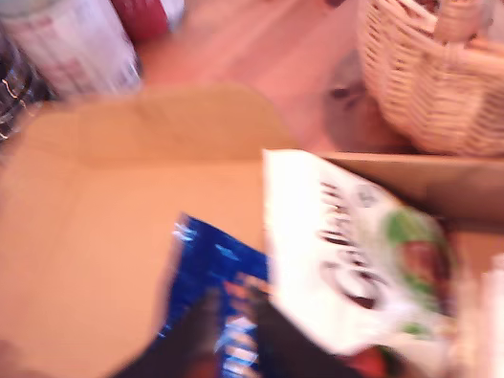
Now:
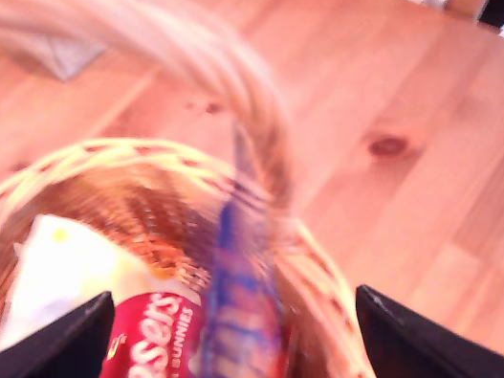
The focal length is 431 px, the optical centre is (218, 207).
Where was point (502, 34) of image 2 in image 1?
out of view
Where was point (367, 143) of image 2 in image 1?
out of view
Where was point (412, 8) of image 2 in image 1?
out of view
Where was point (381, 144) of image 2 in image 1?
out of view
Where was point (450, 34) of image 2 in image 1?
out of view
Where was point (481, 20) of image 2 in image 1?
out of view
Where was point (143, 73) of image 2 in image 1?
out of view
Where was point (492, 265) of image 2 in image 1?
out of view
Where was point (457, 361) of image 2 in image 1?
on the gripper
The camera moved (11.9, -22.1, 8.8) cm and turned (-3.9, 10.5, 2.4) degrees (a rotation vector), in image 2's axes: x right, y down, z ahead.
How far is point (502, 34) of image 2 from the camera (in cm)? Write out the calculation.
Same point in image 1: out of view, so can't triangulate
Depth by eye: about 38.4 cm
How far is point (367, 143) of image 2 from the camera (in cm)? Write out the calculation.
Same point in image 1: out of view, so can't triangulate
Depth by eye: about 35.0 cm
